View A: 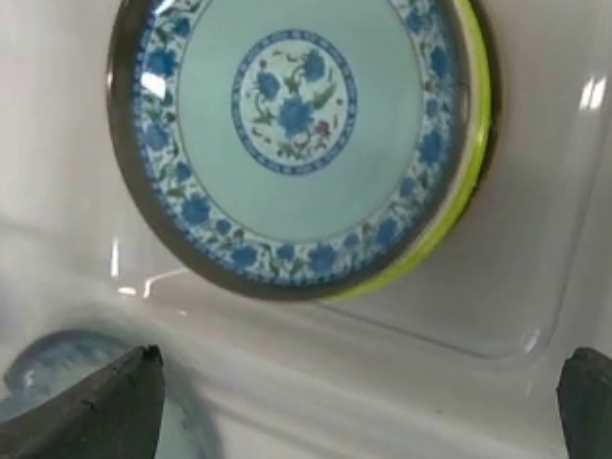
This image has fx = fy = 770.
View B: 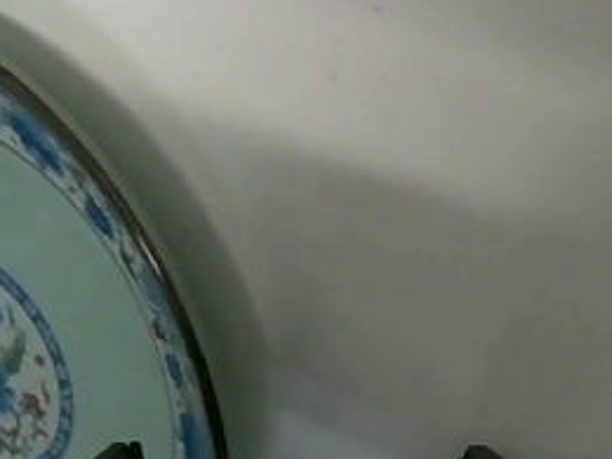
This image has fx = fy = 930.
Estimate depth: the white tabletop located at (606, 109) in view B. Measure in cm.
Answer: roughly 12.1 cm
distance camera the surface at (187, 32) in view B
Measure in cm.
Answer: roughly 14.9 cm
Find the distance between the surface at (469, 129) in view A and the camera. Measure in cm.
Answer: roughly 25.4 cm
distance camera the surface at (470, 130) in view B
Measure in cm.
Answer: roughly 13.1 cm
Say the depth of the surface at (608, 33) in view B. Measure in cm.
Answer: roughly 11.9 cm
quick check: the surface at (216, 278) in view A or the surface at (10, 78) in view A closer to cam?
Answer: the surface at (216, 278) in view A
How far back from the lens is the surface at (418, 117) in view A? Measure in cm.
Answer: roughly 26.2 cm
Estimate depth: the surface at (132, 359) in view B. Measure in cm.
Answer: roughly 17.4 cm
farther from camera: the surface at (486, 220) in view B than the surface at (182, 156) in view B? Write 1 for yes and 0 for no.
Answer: 0
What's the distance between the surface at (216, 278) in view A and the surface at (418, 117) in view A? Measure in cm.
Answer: roughly 10.1 cm
